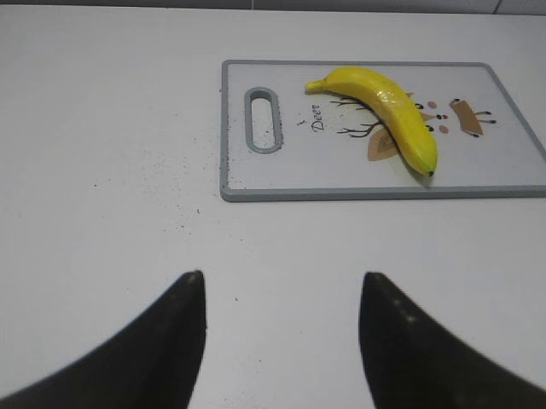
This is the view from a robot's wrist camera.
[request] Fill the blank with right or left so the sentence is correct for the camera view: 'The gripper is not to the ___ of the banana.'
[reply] right
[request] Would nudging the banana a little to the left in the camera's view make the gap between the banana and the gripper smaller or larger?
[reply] smaller
